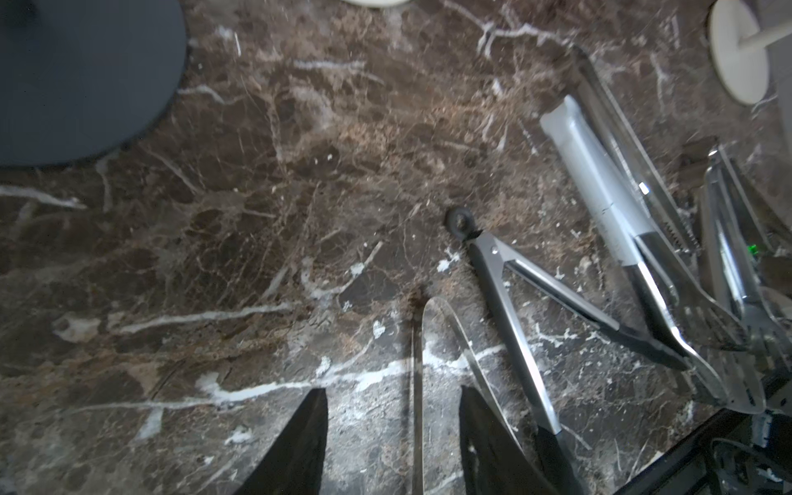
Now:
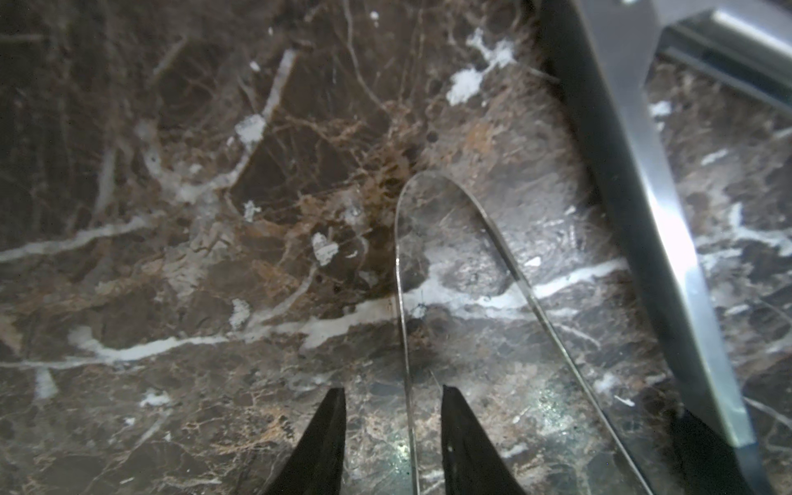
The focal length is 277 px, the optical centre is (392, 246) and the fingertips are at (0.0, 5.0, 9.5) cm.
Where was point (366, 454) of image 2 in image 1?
[377, 481]
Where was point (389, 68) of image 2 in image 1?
[417, 254]
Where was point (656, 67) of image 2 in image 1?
[504, 269]
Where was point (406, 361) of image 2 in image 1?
[410, 401]
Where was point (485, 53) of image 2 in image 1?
[450, 255]
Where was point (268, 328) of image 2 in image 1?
[337, 376]
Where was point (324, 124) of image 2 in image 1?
[388, 271]
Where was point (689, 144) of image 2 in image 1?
[517, 298]
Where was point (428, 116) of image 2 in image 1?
[429, 274]
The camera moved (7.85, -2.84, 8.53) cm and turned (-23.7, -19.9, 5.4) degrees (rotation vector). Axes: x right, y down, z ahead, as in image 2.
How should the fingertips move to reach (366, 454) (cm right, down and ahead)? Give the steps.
In image 1: (377, 481)
Lens distortion: small
Without the rotation = (377, 481) rotated by (23.7, 19.9, -5.4) degrees = (484, 331)
Disparity in y = 331 − 454 = -123 px
Pixels from centre = 331 − 246 = 85 px
Depth = (focal length × move down − pixels from centre × move ahead) ÷ disparity = (277 × (-2.84) − 85 × 8.53) ÷ (-123) = (-786.68 − 725.05) ÷ (-123) = -1511.73 ÷ (-123) = 12.3 cm
Right of the camera ≈ -1.2 cm
Down from the camera ≈ 8.7 cm
From the fingertips = (right, down, depth) − fingertips = (-1.2, 8.7, 12.3) − (0.0, 5.0, 9.5) = (-1.2, 3.7, 2.8) cm
Between the fingers? no
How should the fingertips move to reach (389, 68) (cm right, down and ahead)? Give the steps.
In image 1: (417, 254)
Lens distortion: small
Without the rotation = (417, 254) rotated by (23.7, 19.9, -5.4) degrees = (524, 119)
Disparity in x = 524 − 389 = 135 px
Pixels from centre = 524 − 392 = 132 px
Depth = (focal length × move right − pixels from centre × move ahead) ÷ disparity = (277 × 7.85 − 132 × 8.53) ÷ 135 = (2174.45 − 1125.96) ÷ 135 = 1048.49 ÷ 135 = 7.8 cm
Right of the camera ≈ -0.1 cm
Down from the camera ≈ -4.7 cm
From the fingertips = (right, down, depth) − fingertips = (-0.1, -4.7, 7.8) − (0.0, 5.0, 9.5) = (-0.1, -9.7, -1.7) cm
Between the fingers? no
